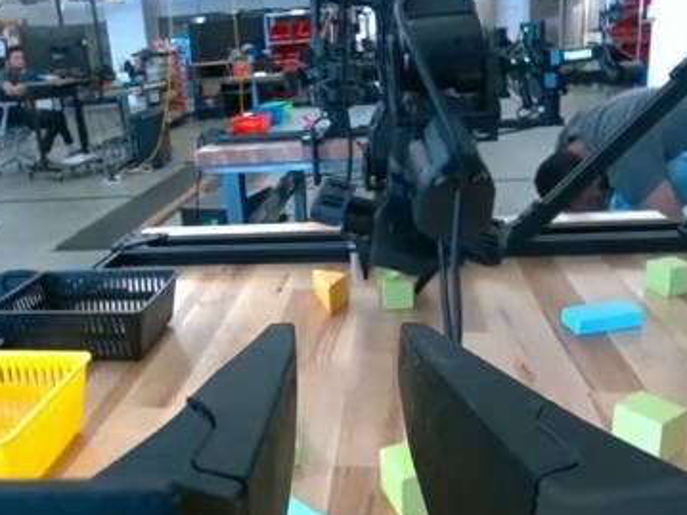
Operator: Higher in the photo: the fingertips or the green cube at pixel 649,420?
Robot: the fingertips
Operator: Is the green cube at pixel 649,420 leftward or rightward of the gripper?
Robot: right
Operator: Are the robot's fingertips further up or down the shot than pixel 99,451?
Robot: up
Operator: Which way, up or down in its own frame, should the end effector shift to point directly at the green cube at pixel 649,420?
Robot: down
